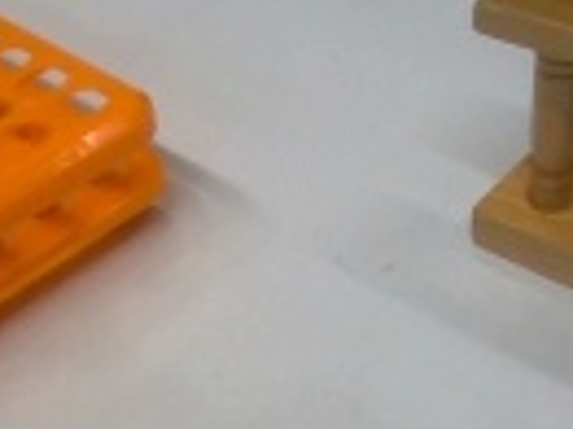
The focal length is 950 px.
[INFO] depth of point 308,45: 40.9 cm.
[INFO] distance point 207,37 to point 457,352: 21.3 cm.
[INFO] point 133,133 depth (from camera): 29.6 cm.
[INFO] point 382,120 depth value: 35.8 cm.
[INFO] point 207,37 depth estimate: 42.4 cm.
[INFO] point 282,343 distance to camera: 27.9 cm.
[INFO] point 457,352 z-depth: 26.7 cm.
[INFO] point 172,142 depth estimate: 36.7 cm.
